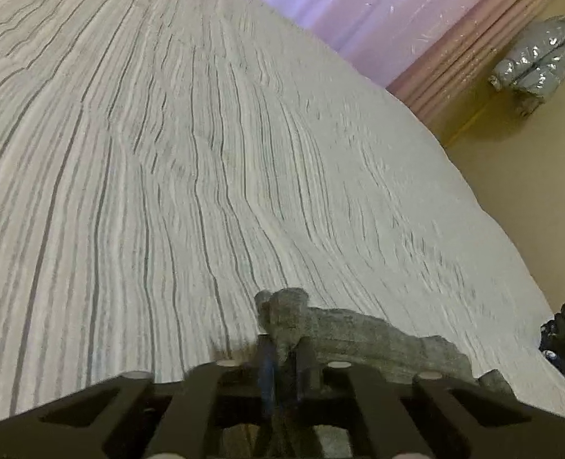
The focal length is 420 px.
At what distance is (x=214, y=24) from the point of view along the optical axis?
1.980 ft

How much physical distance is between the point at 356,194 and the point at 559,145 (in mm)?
2145

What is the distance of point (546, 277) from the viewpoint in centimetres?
186.2

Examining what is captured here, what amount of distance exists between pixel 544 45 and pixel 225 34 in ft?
6.791

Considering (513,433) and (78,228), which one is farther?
(78,228)

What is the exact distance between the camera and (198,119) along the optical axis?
343 mm

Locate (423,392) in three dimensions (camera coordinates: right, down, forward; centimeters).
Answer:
(3.1, 3.6, 8.4)

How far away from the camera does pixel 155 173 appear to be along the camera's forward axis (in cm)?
25.0

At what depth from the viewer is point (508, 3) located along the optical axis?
1782 mm

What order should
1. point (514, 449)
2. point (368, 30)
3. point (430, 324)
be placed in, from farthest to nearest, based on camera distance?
1. point (368, 30)
2. point (430, 324)
3. point (514, 449)

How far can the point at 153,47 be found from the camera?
389 millimetres

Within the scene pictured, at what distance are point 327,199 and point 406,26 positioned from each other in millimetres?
1822

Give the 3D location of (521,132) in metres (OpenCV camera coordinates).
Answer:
(1.429, -0.593, 2.189)

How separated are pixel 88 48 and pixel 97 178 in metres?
0.168

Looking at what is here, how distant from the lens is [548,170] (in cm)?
200.7

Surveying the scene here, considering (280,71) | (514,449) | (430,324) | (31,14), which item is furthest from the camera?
(280,71)

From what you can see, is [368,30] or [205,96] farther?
[368,30]

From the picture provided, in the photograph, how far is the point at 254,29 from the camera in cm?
76.4

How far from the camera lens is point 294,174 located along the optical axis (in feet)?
1.333

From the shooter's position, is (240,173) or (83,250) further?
(240,173)

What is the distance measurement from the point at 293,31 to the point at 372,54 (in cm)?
101.8

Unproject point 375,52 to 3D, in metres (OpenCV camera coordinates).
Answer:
(0.457, -0.881, 1.925)

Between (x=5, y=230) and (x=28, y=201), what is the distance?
0.071 ft
